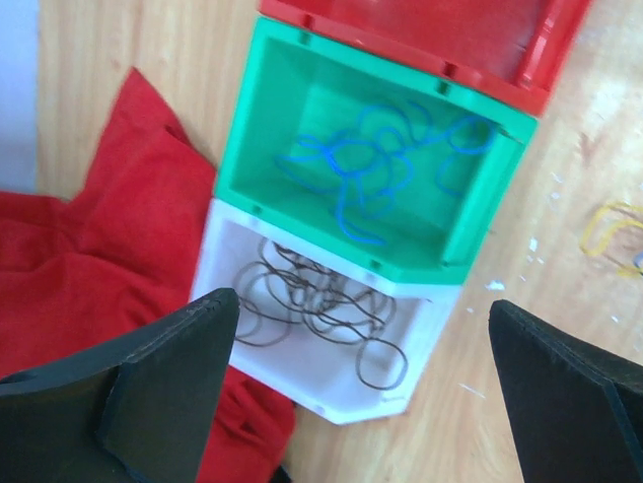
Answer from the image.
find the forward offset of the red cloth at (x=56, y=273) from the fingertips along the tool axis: ~14.6 centimetres
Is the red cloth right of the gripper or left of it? left
